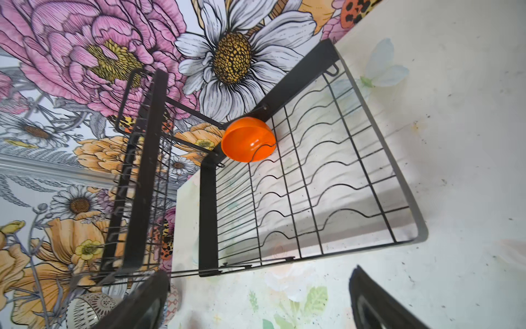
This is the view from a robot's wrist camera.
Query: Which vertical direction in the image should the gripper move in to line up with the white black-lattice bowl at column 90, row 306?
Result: Down
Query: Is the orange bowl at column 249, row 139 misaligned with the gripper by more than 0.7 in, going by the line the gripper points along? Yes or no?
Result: Yes
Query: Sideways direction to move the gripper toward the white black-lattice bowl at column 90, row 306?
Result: Left
